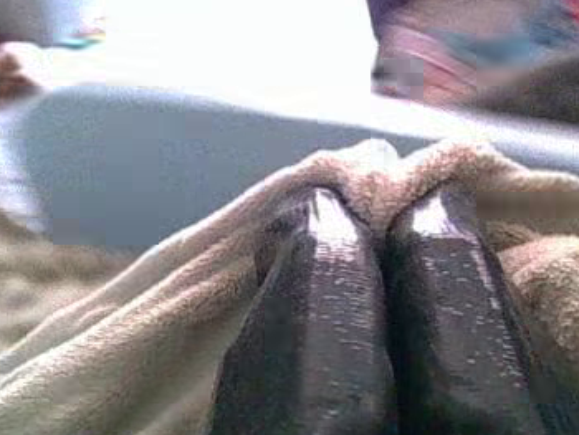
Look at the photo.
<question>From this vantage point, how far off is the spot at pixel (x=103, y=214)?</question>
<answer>15.3 inches</answer>
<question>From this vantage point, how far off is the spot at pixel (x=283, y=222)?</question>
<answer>3.5 inches</answer>
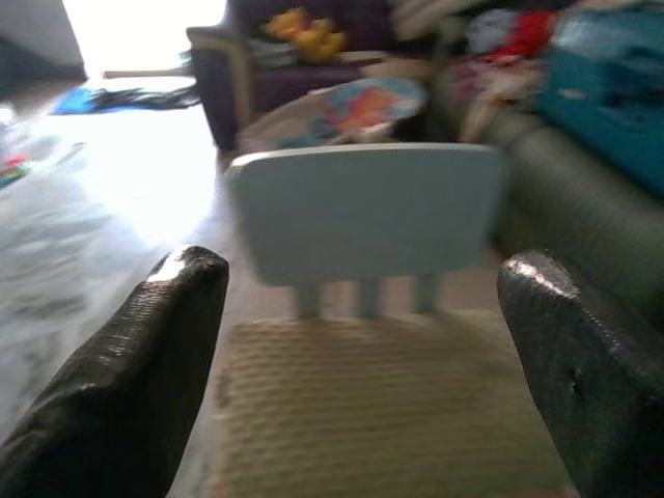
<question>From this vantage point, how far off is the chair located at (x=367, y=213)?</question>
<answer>22.9 inches</answer>
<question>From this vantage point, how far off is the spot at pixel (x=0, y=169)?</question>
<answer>65.6 inches</answer>
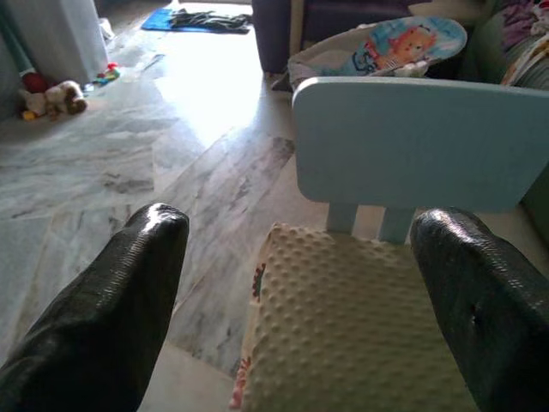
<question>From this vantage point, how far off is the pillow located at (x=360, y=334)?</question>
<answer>18.3 inches</answer>
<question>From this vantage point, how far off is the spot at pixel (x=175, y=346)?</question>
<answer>34.3 inches</answer>
